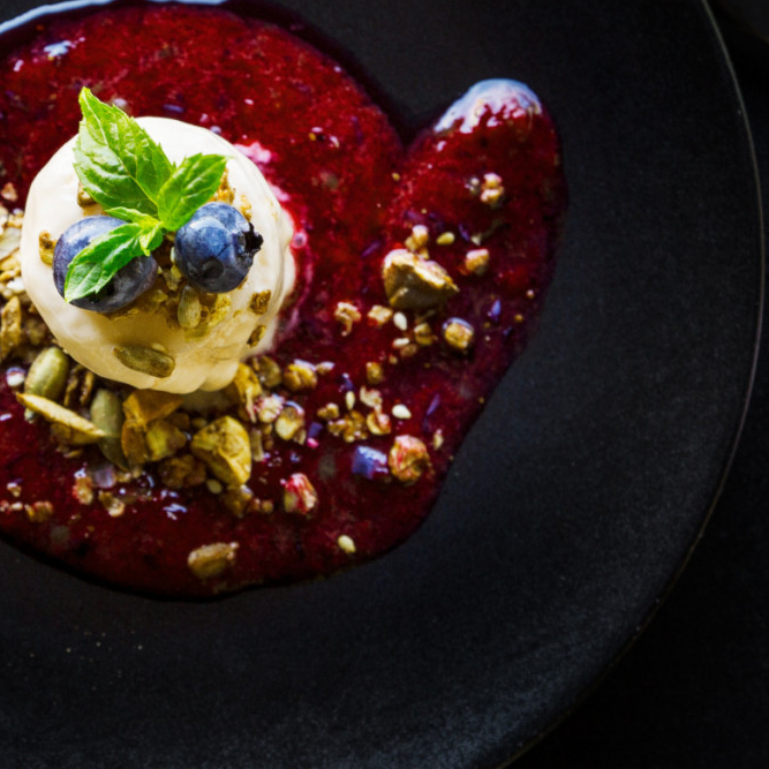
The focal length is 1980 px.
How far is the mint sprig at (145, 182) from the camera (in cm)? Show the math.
Edge pixels: (82, 87), (82, 297)
True span ≈ 4.0 cm
Apparent span = 297 - 87 = 210 px
Depth = focal length · true span / apparent span = 1980 · 4.0 / 210 = 37.7 cm
